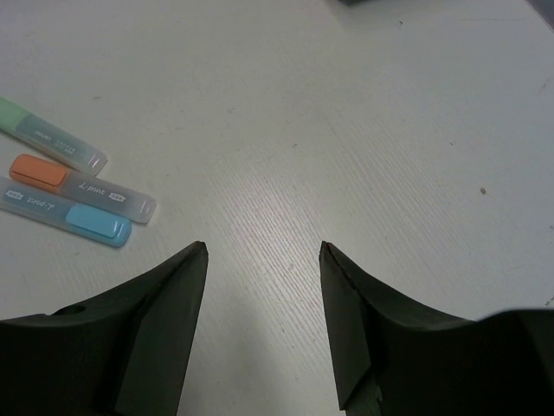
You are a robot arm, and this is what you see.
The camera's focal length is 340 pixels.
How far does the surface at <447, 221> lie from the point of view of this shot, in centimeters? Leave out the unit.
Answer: 31.2
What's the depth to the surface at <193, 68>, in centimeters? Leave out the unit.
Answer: 33.0
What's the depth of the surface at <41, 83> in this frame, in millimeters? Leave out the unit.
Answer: 308
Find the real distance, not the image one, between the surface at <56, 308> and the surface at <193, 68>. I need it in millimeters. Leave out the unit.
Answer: 242
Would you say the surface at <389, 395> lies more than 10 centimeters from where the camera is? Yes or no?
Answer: No
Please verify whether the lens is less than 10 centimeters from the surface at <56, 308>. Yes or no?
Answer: No
